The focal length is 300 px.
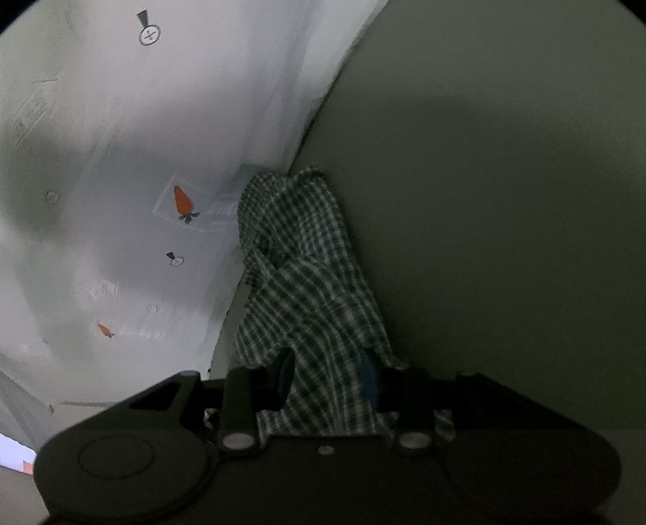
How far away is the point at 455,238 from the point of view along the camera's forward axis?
0.184 m

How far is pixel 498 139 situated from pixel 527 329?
0.118m

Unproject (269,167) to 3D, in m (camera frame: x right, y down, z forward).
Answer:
(-0.086, -0.165, 0.408)

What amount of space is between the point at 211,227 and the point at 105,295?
306 mm

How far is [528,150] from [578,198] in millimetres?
45

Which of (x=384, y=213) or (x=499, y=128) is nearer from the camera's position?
(x=499, y=128)

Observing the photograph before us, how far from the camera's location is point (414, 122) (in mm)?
222

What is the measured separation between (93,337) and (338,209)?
734 millimetres

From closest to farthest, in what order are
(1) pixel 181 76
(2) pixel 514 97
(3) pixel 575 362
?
(3) pixel 575 362 < (2) pixel 514 97 < (1) pixel 181 76

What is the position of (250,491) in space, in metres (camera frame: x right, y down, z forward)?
(-0.013, 0.036, 0.042)

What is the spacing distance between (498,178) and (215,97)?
32.5 centimetres

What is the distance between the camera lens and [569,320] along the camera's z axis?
0.375 feet

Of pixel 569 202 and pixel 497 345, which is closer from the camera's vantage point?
pixel 569 202

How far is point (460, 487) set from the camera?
40mm

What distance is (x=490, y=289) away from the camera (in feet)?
0.519

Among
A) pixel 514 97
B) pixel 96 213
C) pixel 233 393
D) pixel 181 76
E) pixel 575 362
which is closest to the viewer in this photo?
pixel 233 393

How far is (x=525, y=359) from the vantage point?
133mm

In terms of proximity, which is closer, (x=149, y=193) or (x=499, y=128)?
(x=499, y=128)

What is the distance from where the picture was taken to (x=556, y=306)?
12.2 cm

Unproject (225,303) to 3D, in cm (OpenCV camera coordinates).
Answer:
(-22.7, 4.5, 63.2)

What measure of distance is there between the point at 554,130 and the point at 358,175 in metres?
0.191

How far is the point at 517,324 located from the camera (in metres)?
0.141

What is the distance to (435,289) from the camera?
0.194 metres
